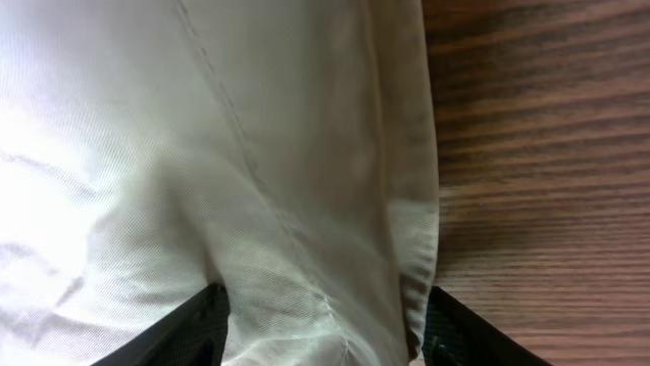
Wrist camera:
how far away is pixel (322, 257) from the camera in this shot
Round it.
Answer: 9 cm
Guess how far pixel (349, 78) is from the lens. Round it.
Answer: 6 cm
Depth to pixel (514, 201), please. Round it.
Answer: 8 cm
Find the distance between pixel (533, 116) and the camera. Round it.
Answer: 7 cm
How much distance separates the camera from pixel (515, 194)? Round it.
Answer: 8 cm
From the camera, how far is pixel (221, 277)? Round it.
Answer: 10 cm
